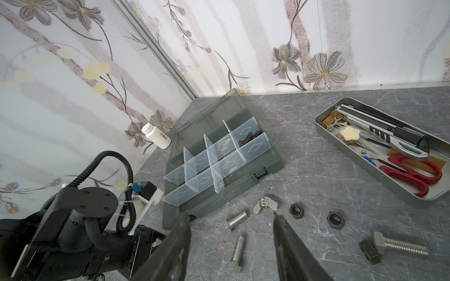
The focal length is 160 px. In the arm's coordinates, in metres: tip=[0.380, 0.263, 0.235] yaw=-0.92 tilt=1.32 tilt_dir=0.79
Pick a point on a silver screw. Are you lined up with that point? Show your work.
Silver screw: pixel (232, 223)
Spot straight below the gripper: (305, 276)
Error right in the image ≈ -0.107 m
Error up in the image ≈ 0.082 m
Image right, in the arm's axes = (cos(yaw), sin(yaw)) = (cos(-0.92), sin(-0.92)) = (0.606, -0.796)
Image up, in the arm's axes = (-sin(yaw), cos(yaw)) = (0.796, 0.606)
Move = error right · image right + error up · image up = -0.107 · (0.606, -0.796) + 0.082 · (0.796, 0.606) = (0.000, 0.135) m
Target = tip + move = (0.380, 0.263) + (0.000, 0.135) = (0.380, 0.398) m
Length of the move = √(0.000² + 0.135²) = 0.135 m
Lined up (within 0.02 m)? 0.135 ≥ 0.02, so no
